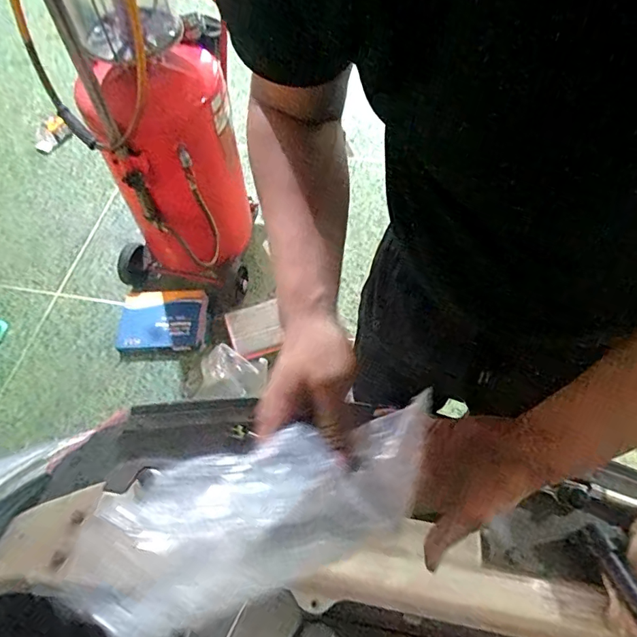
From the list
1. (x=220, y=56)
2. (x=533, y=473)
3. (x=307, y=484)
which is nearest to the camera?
(x=307, y=484)

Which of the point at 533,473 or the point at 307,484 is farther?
the point at 533,473

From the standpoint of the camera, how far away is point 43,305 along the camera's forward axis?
1601 millimetres

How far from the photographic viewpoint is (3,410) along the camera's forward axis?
139.2cm

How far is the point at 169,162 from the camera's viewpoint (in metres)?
1.18

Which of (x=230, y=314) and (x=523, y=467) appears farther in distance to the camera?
(x=230, y=314)

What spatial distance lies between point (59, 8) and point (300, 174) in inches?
32.53

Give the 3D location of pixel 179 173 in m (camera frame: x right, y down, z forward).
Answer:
(-0.360, -0.376, 1.214)

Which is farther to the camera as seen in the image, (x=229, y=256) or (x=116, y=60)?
(x=229, y=256)

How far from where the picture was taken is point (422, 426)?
37.5 centimetres

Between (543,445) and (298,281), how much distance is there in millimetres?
252

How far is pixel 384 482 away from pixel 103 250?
1.64m

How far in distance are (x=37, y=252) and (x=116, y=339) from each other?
550 mm

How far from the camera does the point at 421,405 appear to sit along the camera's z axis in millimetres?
373

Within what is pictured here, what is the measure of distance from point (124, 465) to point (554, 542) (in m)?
0.56

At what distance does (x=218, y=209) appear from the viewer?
54.13 inches

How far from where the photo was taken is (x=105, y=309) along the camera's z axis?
5.224 ft

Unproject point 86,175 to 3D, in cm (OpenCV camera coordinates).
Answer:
(-98.9, -61.2, 200.1)

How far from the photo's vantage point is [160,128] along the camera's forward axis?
3.683 ft

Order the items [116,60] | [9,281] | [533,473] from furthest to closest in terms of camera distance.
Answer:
[9,281] > [116,60] > [533,473]

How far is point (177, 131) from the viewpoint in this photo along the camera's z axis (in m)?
1.15

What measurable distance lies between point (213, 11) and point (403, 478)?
136.4cm

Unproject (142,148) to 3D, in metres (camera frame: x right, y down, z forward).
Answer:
(-0.419, -0.406, 1.115)
